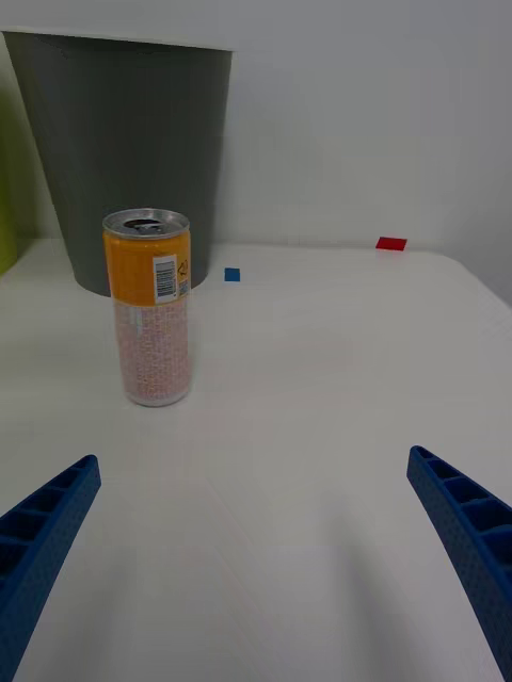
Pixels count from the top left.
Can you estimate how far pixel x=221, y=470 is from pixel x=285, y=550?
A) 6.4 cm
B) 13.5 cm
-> A
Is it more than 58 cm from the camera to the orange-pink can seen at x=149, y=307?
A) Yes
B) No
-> B
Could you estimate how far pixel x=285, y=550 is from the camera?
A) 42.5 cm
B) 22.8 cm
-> B
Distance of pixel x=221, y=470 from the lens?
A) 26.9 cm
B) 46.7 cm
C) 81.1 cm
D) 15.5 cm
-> A
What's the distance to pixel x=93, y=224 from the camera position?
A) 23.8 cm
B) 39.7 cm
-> B
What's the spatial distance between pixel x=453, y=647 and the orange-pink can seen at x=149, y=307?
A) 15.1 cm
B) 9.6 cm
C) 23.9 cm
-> C
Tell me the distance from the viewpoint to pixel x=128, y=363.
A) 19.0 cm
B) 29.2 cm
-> B
